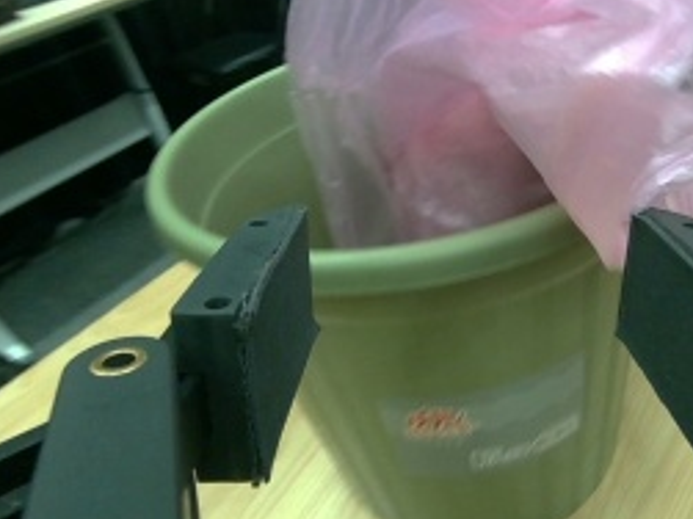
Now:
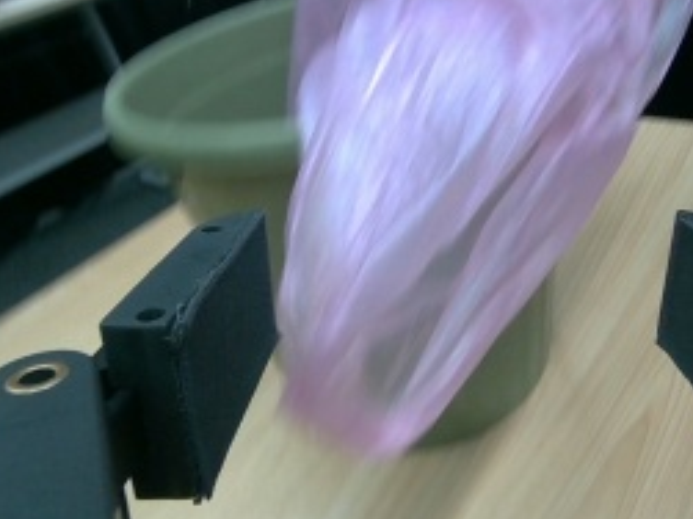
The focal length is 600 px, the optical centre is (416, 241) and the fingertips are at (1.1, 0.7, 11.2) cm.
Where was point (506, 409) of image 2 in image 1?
[578, 500]
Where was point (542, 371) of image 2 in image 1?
[612, 453]
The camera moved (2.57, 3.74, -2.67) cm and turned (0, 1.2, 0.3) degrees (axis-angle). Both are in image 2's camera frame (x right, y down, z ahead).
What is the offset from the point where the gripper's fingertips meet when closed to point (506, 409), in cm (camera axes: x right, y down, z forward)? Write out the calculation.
Match in image 1: (578, 500)
Lens distortion: small
Corrected for the turn = (578, 500) rotated by (0, -1.2, -0.3) degrees = (566, 498)
Parallax in y = 498 - 409 = 89 px
Pixels from centre = 498 - 241 = 257 px
Depth = (focal length * move down - pixels from centre * move ahead) / parallax = (600 * 3.74 - 257 * (-2.67)) / 89 = (2244 - (-686.19)) / 89 = 2930.19 / 89 = 32.9 cm
Right of the camera = (x - centre x) * depth / focal length = (506 - 416) * 32.9 / 600 = 4.9 cm
Down from the camera = (y - centre y) * depth / focal length = (409 - 241) * 32.9 / 600 = 9.2 cm
Offset = (right, down, depth) - fingertips = (4.9, 9.2, 32.9) - (1.1, 0.7, 11.2) = (3.8, 8.5, 21.7) cm
Between the fingers? no
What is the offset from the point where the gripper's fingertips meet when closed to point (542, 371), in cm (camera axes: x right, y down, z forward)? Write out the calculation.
Match in image 1: (612, 453)
Lens distortion: small
Corrected for the turn = (612, 453) rotated by (0, -1.2, -0.3) degrees = (599, 451)
Parallax in y = 451 - 371 = 80 px
Pixels from centre = 451 - 241 = 210 px
Depth = (focal length * move down - pixels from centre * move ahead) / parallax = (600 * 3.74 - 210 * (-2.67)) / 80 = (2244 - (-560.7)) / 80 = 2804.7 / 80 = 35.1 cm
Right of the camera = (x - centre x) * depth / focal length = (542 - 416) * 35.1 / 600 = 7.4 cm
Down from the camera = (y - centre y) * depth / focal length = (371 - 241) * 35.1 / 600 = 7.6 cm
Offset = (right, down, depth) - fingertips = (7.4, 7.6, 35.1) - (1.1, 0.7, 11.2) = (6.3, 6.9, 23.9) cm
Between the fingers? no
